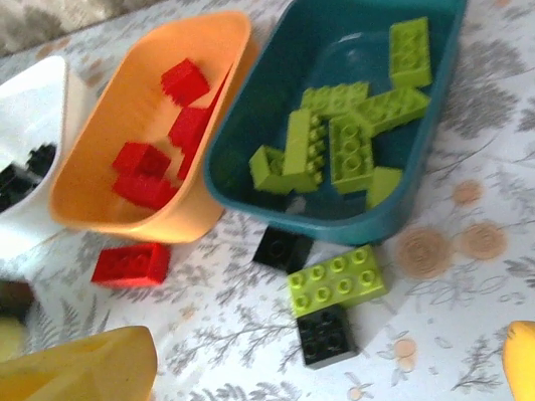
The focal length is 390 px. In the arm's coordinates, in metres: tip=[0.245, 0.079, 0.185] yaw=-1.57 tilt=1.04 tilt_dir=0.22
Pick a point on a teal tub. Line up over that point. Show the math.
Teal tub: at (332, 225)
Where the gripper would land: (430, 399)
Offset right in the image ≈ -0.035 m
Offset up in the image ≈ 0.090 m
Image right, in the arm's axes = (cos(yaw), sin(yaw)) = (cos(-1.57), sin(-1.57)) = (0.001, -1.000)
Image up, in the arm's axes = (-sin(yaw), cos(yaw)) = (1.000, 0.001)
Move = offset right × image right + offset up × image up = -0.035 × (0.001, -1.000) + 0.090 × (1.000, 0.001) = (0.090, 0.035) m
New position = tip + move = (0.245, 0.079) + (0.090, 0.035) = (0.335, 0.114) m
Distance to move = √(0.090² + 0.035²) = 0.097 m
Lined up already (within 0.02 m)? 0.097 ≥ 0.02, so no
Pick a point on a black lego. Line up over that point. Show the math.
Black lego: at (324, 336)
Where the gripper would land: (430, 399)
Offset right in the image ≈ -0.059 m
Offset up in the image ≈ 0.038 m
Image right, in the arm's axes = (cos(yaw), sin(yaw)) = (cos(-1.57), sin(-1.57)) = (0.001, -1.000)
Image up, in the arm's axes = (-sin(yaw), cos(yaw)) = (1.000, 0.001)
Move = offset right × image right + offset up × image up = -0.059 × (0.001, -1.000) + 0.038 × (1.000, 0.001) = (0.038, 0.059) m
New position = tip + move = (0.245, 0.079) + (0.038, 0.059) = (0.283, 0.138) m
Distance to move = √(0.038² + 0.059²) = 0.070 m
Lined up already (within 0.02 m)? 0.070 ≥ 0.02, so no
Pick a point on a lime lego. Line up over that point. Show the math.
Lime lego: at (337, 278)
Where the gripper would land: (430, 399)
Offset right in the image ≈ -0.049 m
Offset up in the image ≈ 0.075 m
Image right, in the arm's axes = (cos(yaw), sin(yaw)) = (cos(-1.57), sin(-1.57)) = (0.001, -1.000)
Image up, in the arm's axes = (-sin(yaw), cos(yaw)) = (1.000, 0.001)
Move = offset right × image right + offset up × image up = -0.049 × (0.001, -1.000) + 0.075 × (1.000, 0.001) = (0.075, 0.049) m
New position = tip + move = (0.245, 0.079) + (0.075, 0.049) = (0.320, 0.128) m
Distance to move = √(0.075² + 0.049²) = 0.090 m
Lined up already (within 0.02 m)? 0.090 ≥ 0.02, so no
